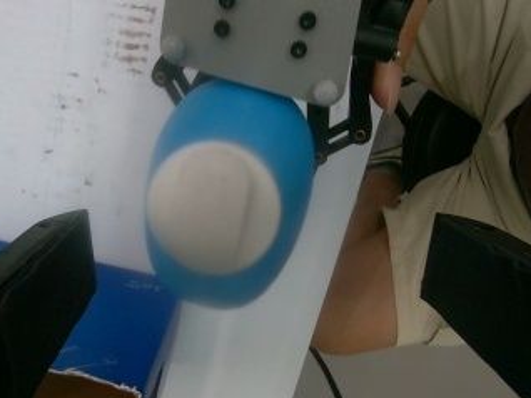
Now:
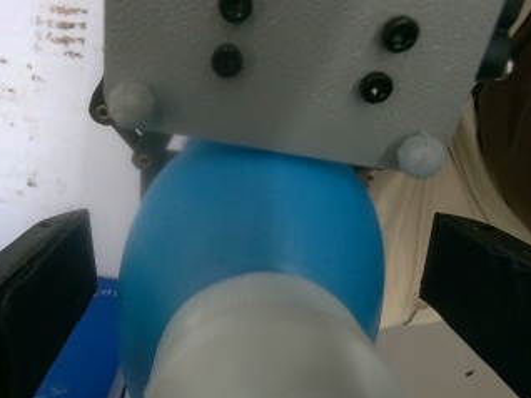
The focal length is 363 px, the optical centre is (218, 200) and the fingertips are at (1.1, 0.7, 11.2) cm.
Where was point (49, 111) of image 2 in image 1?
[109, 119]
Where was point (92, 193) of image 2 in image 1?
[137, 194]
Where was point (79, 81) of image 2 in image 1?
[137, 95]
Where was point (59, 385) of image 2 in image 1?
[109, 356]
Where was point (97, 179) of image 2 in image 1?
[141, 181]
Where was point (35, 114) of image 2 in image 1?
[98, 122]
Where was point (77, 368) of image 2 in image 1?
[122, 345]
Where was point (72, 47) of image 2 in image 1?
[135, 65]
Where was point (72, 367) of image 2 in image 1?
[118, 343]
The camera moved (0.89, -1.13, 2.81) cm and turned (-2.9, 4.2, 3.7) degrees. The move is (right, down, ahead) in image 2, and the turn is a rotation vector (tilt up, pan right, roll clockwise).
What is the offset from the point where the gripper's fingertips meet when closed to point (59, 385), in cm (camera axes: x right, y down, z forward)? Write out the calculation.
Match in image 1: (109, 356)
Lens distortion: small
Without the rotation = (109, 356) rotated by (2.9, -4.2, -3.7) degrees = (92, 346)
Parallax in y = 346 - 385 = -39 px
Pixels from centre = 346 - 200 = 146 px
Depth = (focal length * move down - pixels from centre * move ahead) / parallax = (363 * (-1.13) - 146 * 2.81) / (-39) = (-410.19 - 410.26) / (-39) = -820.45 / (-39) = 21.0 cm
Right of the camera = (x - centre x) * depth / focal length = (59 - 218) * 21.0 / 363 = -9.2 cm
Down from the camera = (y - centre y) * depth / focal length = (385 - 200) * 21.0 / 363 = 10.7 cm
Offset = (right, down, depth) - fingertips = (-9.2, 10.7, 21.0) - (1.1, 0.7, 11.2) = (-10.3, 10.0, 9.8) cm
Would the fingertips close on that exact spot? no
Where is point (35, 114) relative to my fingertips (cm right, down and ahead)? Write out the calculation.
Match in image 1: (98, 122)
Lens distortion: small
Without the rotation = (98, 122) rotated by (2.9, -4.2, -3.7) degrees = (60, 109)
Parallax in x = 60 - 35 = 25 px
Pixels from centre = 60 - 218 = -158 px
Depth = (focal length * move right - pixels from centre * move ahead) / parallax = (363 * 0.89 - (-158) * 2.81) / 25 = (323.07 - (-443.98)) / 25 = 767.05 / 25 = 30.7 cm
Right of the camera = (x - centre x) * depth / focal length = (35 - 218) * 30.7 / 363 = -15.5 cm
Down from the camera = (y - centre y) * depth / focal length = (114 - 200) * 30.7 / 363 = -7.3 cm
Offset = (right, down, depth) - fingertips = (-15.5, -7.3, 30.7) - (1.1, 0.7, 11.2) = (-16.6, -8.0, 19.5) cm
Would the fingertips close on that exact spot? no
